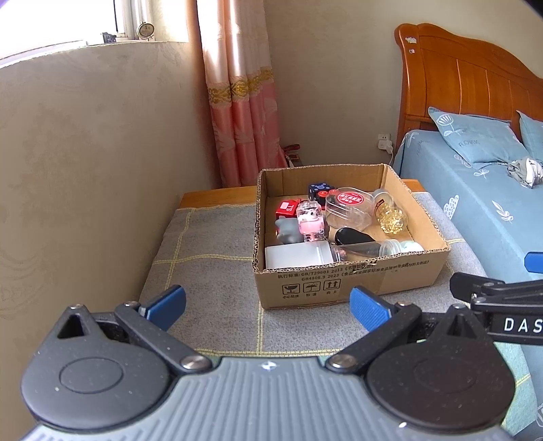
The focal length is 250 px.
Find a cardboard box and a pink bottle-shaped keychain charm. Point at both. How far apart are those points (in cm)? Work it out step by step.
Cardboard box: pixel (325, 284), depth ≈ 28.5 cm
Pink bottle-shaped keychain charm: pixel (308, 212), depth ≈ 32.4 cm
Gap across the image ≈ 8.7 cm
Depth gap = 32.4 - 28.5 = 3.9 cm
Straight-line distance = √(gap across the image² + depth gap²) = √(8.7² + 3.9²) = 9.5 cm
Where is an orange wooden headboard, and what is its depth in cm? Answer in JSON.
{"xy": [453, 74], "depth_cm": 91.7}
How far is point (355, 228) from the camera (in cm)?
38.0
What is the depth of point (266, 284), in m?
0.28
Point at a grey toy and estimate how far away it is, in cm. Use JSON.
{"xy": [289, 233], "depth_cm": 33.9}
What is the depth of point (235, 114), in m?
0.70
